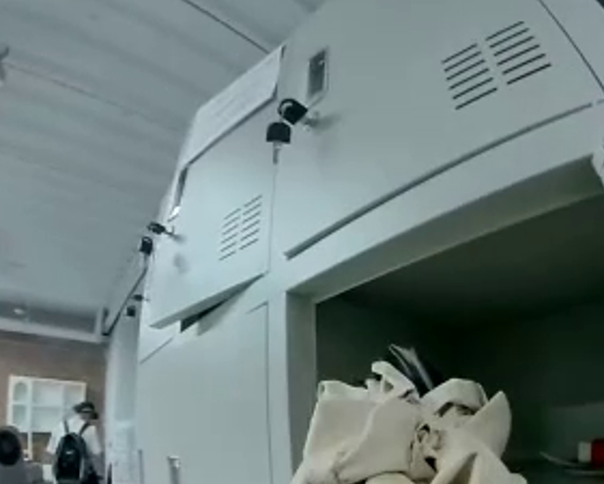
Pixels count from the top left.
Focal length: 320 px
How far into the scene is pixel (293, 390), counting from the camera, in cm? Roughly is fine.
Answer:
It's 25 centimeters away.
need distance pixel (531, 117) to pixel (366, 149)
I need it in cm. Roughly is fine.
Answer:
It comes to 13 centimeters.
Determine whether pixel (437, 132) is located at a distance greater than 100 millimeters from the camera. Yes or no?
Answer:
yes
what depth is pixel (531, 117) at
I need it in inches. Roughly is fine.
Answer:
It's roughly 6 inches from the lens.
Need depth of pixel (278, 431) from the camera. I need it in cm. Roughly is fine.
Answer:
Roughly 25 centimeters from the viewpoint.
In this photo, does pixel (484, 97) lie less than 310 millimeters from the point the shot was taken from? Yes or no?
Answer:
yes
